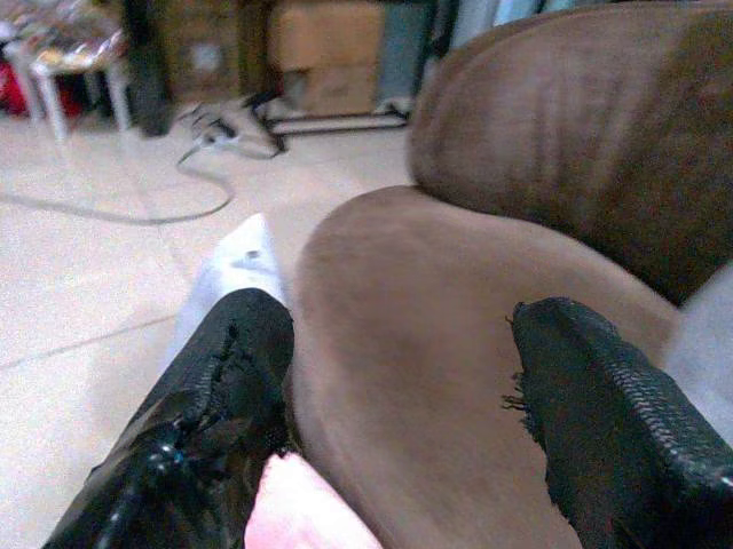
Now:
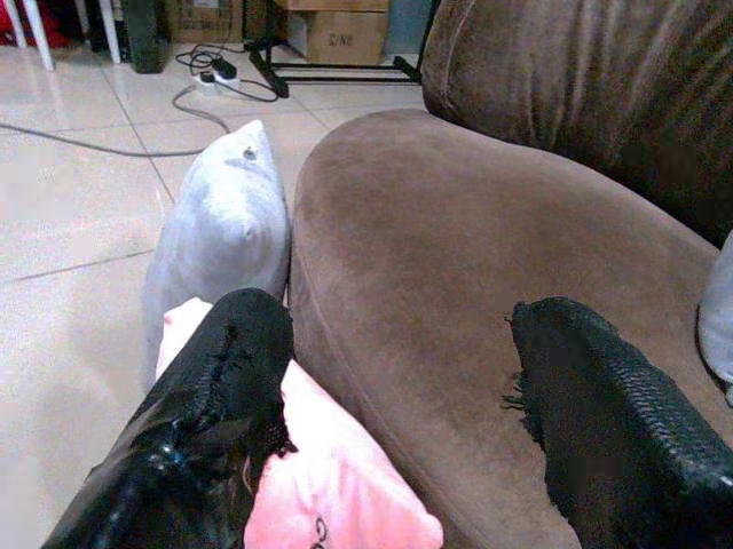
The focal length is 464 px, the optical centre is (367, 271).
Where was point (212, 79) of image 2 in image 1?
[213, 141]
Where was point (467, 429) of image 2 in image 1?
[450, 527]
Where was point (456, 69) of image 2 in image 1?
[438, 154]
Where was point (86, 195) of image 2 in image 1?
[100, 266]
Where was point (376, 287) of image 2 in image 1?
[369, 389]
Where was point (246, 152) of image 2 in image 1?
[249, 252]
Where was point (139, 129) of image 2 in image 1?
[146, 195]
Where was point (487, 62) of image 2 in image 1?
[465, 149]
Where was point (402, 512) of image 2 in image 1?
out of view
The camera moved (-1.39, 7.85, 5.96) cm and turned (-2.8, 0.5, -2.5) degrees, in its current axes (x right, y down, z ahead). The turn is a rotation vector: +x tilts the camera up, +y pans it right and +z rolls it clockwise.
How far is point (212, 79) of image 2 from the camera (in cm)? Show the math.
Match in image 1: (213, 141)
Lens distortion: small
Without the rotation = (213, 141) rotated by (2.8, -0.5, 2.5) degrees = (212, 109)
Parallax in y = 109 − 79 = 30 px
Pixels from centre = 109 − 271 = -162 px
Depth = (focal length × move down − pixels from centre × move ahead) ÷ parallax = (464 × 7.85 − (-162) × 5.96) ÷ 30 = (3642.4 − (-965.52)) ÷ 30 = 4607.92 ÷ 30 = 153.6 cm
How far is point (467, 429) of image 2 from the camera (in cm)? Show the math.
Match in image 1: (450, 527)
Lens distortion: small
Without the rotation = (450, 527) rotated by (2.8, -0.5, 2.5) degrees = (433, 501)
Parallax in y = 501 − 429 = 72 px
Pixels from centre = 501 − 271 = 230 px
Depth = (focal length × move down − pixels from centre × move ahead) ÷ parallax = (464 × 7.85 − 230 × 5.96) ÷ 72 = (3642.4 − 1370.8) ÷ 72 = 2271.6 ÷ 72 = 31.5 cm
